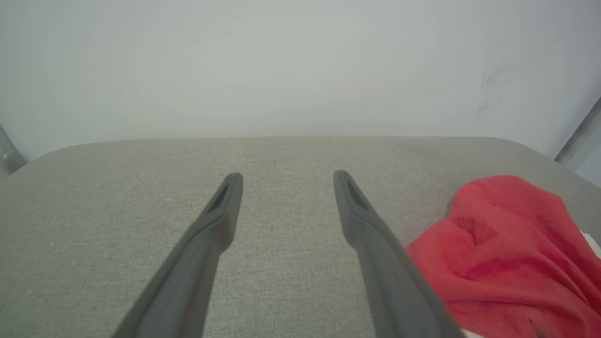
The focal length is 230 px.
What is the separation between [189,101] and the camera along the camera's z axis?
60.2 centimetres

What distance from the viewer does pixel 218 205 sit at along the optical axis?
83 millimetres

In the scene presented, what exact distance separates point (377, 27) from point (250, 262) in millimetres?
600

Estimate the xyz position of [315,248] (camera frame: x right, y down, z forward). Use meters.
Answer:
(0.019, 0.097, 0.254)

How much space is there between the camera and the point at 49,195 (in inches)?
12.10

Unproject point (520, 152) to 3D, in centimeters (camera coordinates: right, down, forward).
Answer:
(52.0, -2.0, 51.7)

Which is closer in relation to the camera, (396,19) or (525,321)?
(525,321)

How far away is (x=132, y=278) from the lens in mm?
217

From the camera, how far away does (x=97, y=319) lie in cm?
18.6

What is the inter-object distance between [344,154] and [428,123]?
1.556 feet

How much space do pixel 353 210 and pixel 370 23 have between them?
61.5cm

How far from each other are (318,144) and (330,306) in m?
0.311

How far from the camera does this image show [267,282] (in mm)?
221

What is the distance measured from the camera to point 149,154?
40.6cm

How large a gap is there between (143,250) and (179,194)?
0.289 ft

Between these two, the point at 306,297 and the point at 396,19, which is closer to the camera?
the point at 306,297

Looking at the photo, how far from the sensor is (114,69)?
0.536m

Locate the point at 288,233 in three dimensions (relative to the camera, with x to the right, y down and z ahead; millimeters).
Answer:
(-11, 84, 269)

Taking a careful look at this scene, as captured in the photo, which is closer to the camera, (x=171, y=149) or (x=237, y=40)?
(x=171, y=149)

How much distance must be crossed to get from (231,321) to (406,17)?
698mm

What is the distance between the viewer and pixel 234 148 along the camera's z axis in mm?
439

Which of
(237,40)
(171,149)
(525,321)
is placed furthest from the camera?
(237,40)

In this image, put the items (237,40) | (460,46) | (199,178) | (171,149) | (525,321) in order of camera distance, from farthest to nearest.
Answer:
(460,46) > (237,40) > (171,149) > (199,178) > (525,321)
